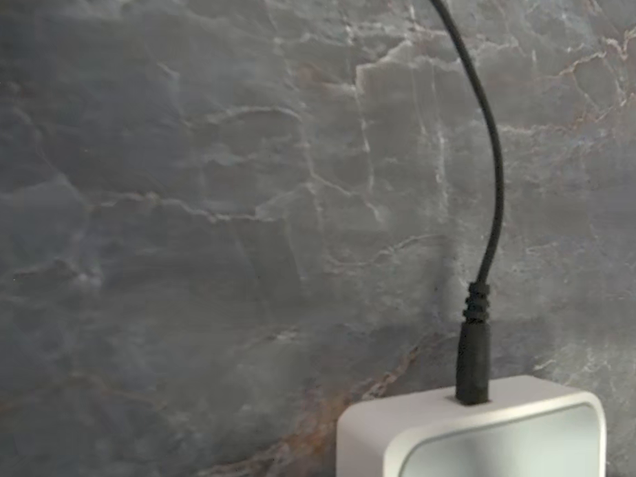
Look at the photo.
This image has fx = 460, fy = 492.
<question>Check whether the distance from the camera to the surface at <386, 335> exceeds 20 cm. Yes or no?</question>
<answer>no</answer>
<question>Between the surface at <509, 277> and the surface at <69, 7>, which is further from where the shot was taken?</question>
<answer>Out of the surface at <69, 7> and the surface at <509, 277>, the one further from the camera is the surface at <509, 277>.</answer>
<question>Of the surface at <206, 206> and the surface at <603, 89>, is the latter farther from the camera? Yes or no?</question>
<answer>yes</answer>
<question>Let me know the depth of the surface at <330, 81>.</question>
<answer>The z-distance from the camera to the surface at <330, 81> is 10.8 cm.</answer>
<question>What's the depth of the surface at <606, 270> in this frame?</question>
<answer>The estimated depth of the surface at <606, 270> from the camera is 14.3 cm.</answer>
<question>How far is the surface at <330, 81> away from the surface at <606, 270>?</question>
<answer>The distance from the surface at <330, 81> to the surface at <606, 270> is 10.9 cm.</answer>
